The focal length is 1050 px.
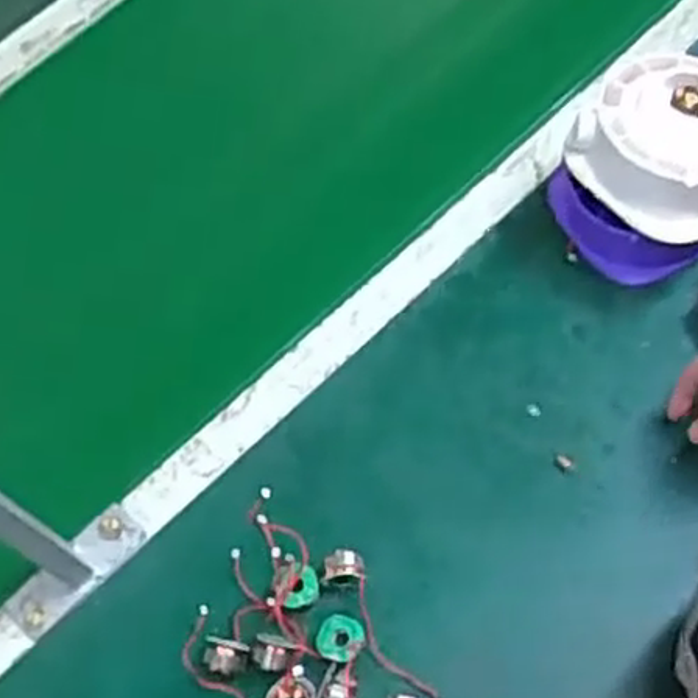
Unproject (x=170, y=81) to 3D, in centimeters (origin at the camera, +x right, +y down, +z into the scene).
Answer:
(-16.7, -25.1, 103.9)

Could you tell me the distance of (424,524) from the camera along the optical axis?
752 millimetres

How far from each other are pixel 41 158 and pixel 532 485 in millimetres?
578

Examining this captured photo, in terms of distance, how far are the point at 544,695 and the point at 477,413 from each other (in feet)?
0.71

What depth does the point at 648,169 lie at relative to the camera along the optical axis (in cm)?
74.0

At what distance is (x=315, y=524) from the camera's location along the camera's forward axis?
751mm

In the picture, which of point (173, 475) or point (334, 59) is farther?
point (334, 59)

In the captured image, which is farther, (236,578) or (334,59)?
(334,59)

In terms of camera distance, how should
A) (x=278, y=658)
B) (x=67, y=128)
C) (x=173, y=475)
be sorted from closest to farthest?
1. (x=278, y=658)
2. (x=173, y=475)
3. (x=67, y=128)

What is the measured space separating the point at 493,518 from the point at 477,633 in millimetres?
85

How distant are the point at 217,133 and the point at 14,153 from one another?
7.39 inches

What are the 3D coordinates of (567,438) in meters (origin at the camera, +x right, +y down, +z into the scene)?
(0.165, 0.067, 0.775)

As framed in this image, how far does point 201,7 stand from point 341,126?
17.1cm

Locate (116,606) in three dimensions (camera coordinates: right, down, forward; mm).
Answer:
(-167, 186, 760)

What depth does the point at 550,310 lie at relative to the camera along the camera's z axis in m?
0.83

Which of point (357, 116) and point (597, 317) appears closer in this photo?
point (597, 317)

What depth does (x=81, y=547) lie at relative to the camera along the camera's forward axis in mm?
794

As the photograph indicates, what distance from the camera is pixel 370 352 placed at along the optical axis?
32.65 inches

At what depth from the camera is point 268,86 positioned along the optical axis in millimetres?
1047

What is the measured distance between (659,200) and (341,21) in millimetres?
424

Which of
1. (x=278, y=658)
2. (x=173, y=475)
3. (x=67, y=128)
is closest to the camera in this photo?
(x=278, y=658)

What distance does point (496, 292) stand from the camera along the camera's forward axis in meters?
0.84

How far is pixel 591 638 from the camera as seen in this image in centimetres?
70.4
